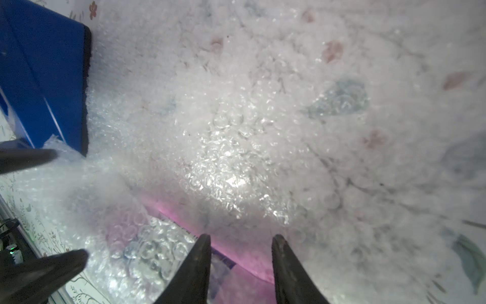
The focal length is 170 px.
| gripper aim correction toward the bubble wrap seen at (274,117) | right: 0.021m / up: 0.055m |
| the bubble wrap seen at (274,117) distance along gripper axis | 0.045m |
